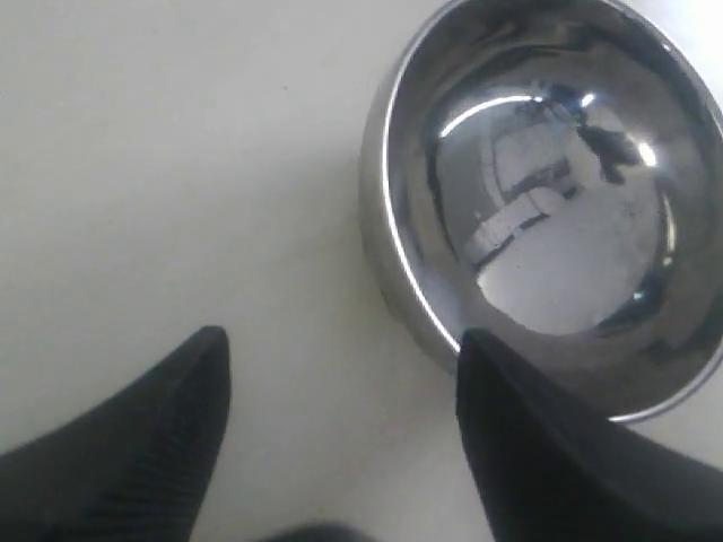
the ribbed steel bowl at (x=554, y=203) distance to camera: 20.6 centimeters
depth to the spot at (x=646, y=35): 18.5 centimeters
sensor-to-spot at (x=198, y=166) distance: 19.4 centimeters
